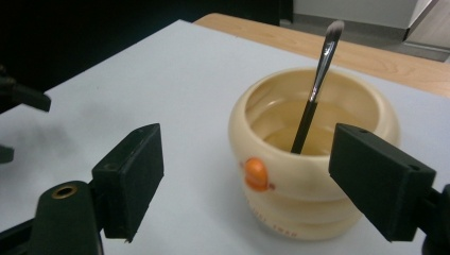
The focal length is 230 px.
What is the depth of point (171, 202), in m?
0.23
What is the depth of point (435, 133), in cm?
22.0
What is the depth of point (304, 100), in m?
0.19
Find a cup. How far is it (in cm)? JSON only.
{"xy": [298, 202], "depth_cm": 13.8}
